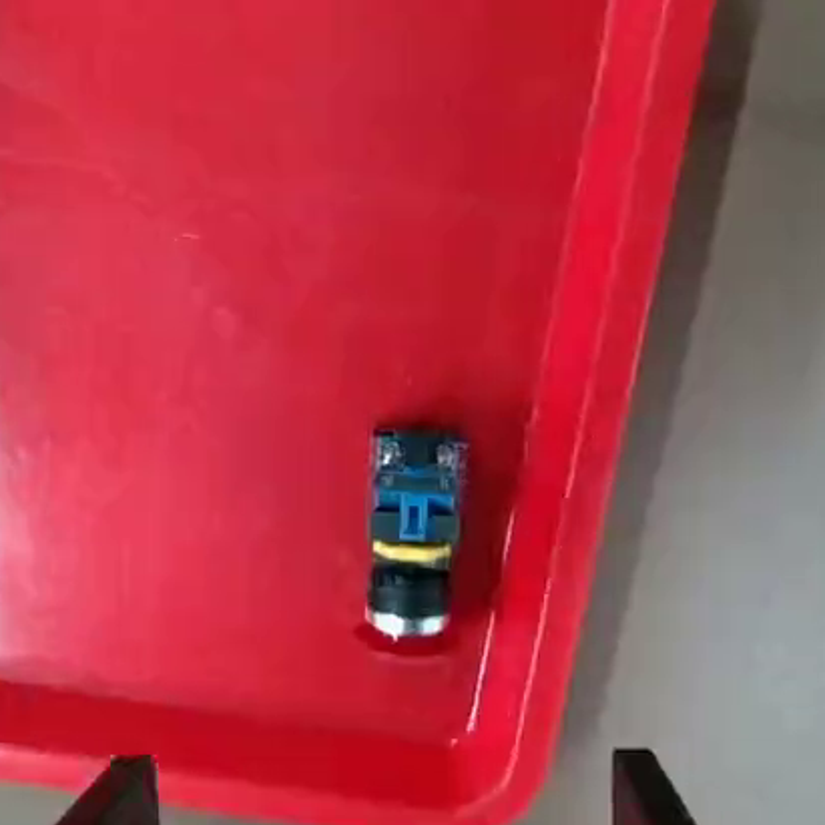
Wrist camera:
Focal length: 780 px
> In the wrist view, how should the gripper be shifted to sit in line with the red tray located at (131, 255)? Answer in a sentence.
Adjust 9.3 cm to the left and 11.8 cm up.
